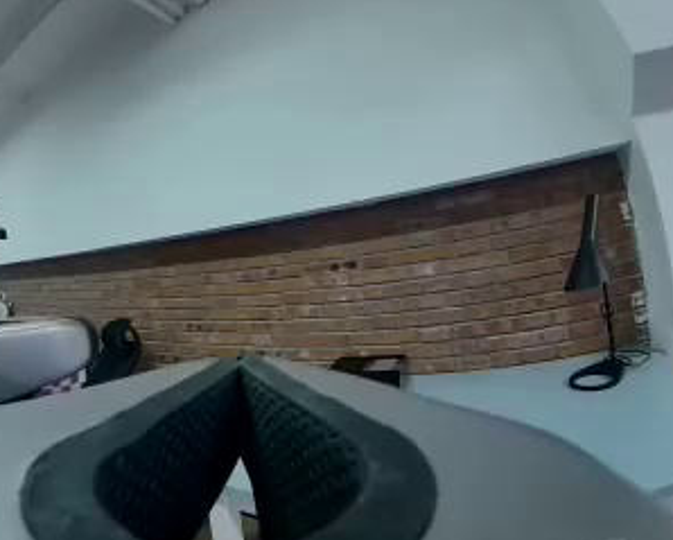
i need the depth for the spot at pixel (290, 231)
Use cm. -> 148.9 centimetres.
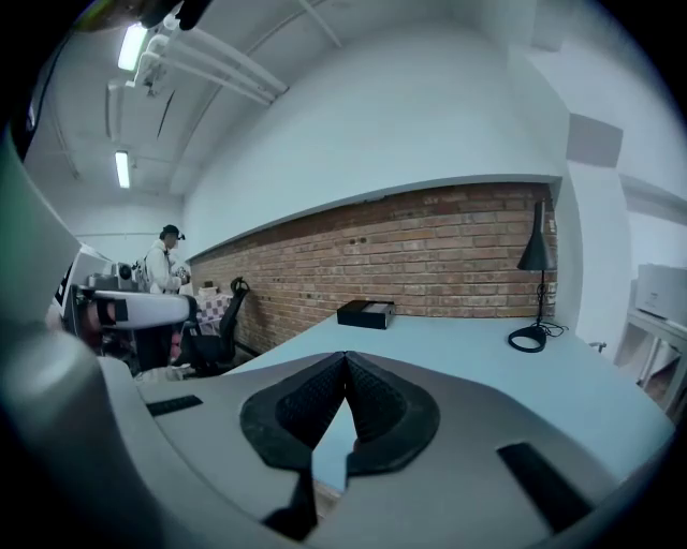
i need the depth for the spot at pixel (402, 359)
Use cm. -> 48.3 centimetres.
